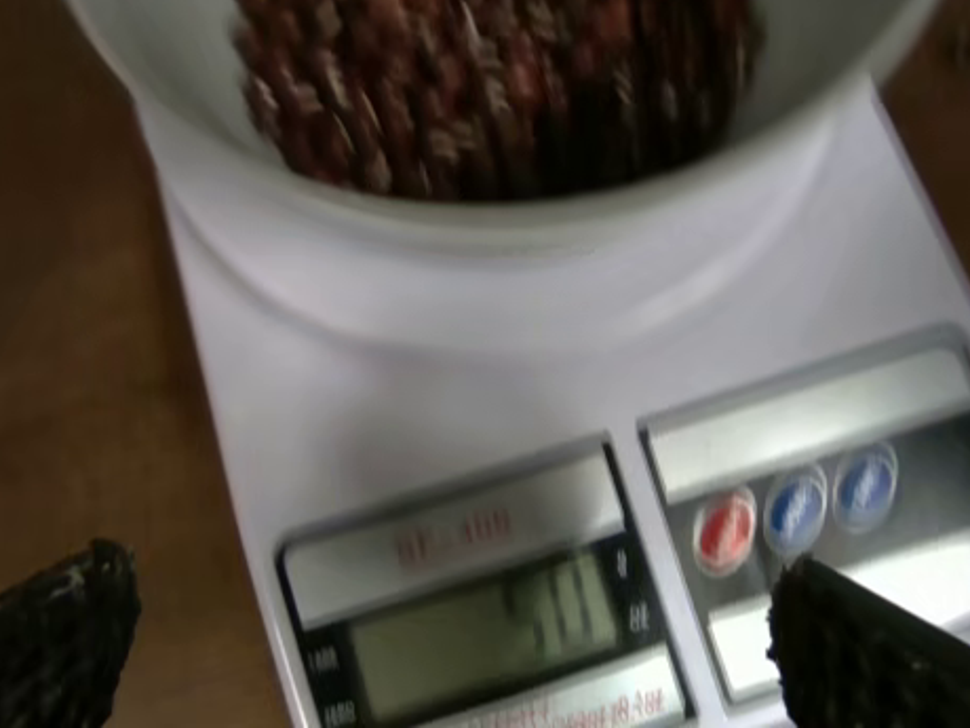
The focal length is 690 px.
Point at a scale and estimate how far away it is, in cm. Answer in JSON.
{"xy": [542, 467], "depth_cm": 13.3}
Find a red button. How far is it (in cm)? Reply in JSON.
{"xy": [726, 520], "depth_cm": 13.2}
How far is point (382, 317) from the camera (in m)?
0.13
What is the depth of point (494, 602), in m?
0.13
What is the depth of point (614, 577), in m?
0.13
